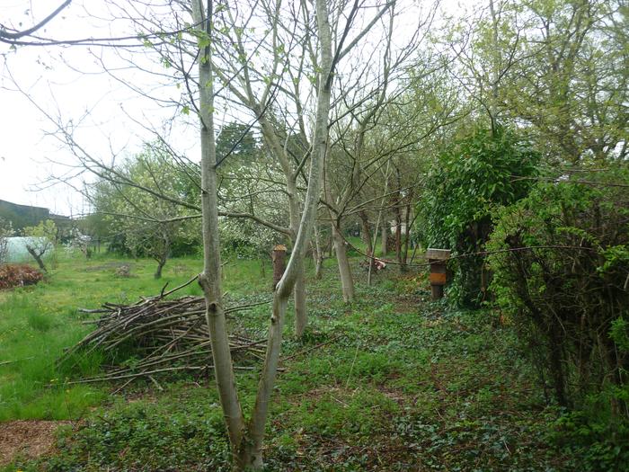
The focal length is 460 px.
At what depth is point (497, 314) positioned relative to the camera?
616 centimetres

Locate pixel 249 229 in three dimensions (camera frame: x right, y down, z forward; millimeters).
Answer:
(-2517, -243, 17672)

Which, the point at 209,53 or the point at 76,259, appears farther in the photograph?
the point at 76,259

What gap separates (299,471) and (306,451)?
0.87 feet

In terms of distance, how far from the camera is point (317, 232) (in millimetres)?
14195

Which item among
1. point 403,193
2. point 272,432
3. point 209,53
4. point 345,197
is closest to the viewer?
point 209,53

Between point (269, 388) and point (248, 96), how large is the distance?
496 centimetres

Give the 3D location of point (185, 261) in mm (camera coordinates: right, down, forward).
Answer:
(-6985, 1363, 24781)

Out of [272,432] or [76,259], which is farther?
[76,259]

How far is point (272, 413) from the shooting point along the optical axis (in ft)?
14.5

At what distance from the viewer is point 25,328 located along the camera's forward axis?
8.34 metres

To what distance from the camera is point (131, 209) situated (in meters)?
21.5

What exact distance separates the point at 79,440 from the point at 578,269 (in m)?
4.23

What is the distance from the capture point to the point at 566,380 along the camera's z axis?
11.2 ft

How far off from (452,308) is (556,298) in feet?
17.2

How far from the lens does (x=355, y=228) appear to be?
26.7 metres

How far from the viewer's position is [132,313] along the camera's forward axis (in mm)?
6902

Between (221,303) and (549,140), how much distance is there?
10.7m

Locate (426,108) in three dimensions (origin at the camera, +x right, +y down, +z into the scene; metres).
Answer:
(2.24, -2.56, 9.16)

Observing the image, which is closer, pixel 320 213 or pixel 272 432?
pixel 272 432

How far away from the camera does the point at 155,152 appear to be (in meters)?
5.58

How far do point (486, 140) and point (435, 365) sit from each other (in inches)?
163

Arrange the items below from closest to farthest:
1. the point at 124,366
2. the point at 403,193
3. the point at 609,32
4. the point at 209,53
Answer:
the point at 209,53
the point at 124,366
the point at 609,32
the point at 403,193
